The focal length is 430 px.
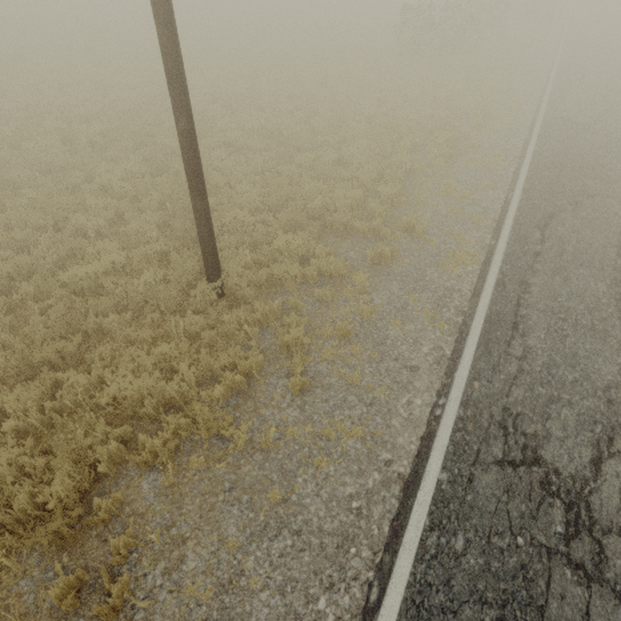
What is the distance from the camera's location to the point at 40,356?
6.60 m

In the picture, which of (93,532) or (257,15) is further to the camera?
(257,15)

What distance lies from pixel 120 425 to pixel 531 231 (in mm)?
9133

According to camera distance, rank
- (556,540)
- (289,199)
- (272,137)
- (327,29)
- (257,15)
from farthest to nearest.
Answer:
(257,15), (327,29), (272,137), (289,199), (556,540)

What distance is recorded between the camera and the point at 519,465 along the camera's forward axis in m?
5.48

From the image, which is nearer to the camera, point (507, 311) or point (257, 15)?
point (507, 311)

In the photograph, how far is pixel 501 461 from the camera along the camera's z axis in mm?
5533

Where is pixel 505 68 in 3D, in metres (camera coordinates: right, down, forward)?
(10.30, -12.76, 21.00)

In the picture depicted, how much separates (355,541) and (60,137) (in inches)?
559

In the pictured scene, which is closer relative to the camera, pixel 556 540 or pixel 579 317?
pixel 556 540

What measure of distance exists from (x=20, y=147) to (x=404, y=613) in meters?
15.2

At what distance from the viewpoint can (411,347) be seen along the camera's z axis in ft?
23.7

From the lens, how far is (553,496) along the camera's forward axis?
518cm

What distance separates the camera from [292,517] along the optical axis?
5301mm

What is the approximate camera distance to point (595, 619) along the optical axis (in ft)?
14.1

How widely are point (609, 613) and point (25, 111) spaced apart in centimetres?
1821

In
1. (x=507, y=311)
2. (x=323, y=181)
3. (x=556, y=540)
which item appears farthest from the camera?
(x=323, y=181)

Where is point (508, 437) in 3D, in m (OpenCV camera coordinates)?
(2.70, 1.71, 5.77)

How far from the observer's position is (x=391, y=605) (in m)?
4.52

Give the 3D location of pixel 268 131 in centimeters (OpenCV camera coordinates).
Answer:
(-137, -598, 1386)

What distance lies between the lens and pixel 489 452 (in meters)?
5.64

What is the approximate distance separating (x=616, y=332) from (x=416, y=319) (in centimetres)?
340

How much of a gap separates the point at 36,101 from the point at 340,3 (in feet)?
99.8
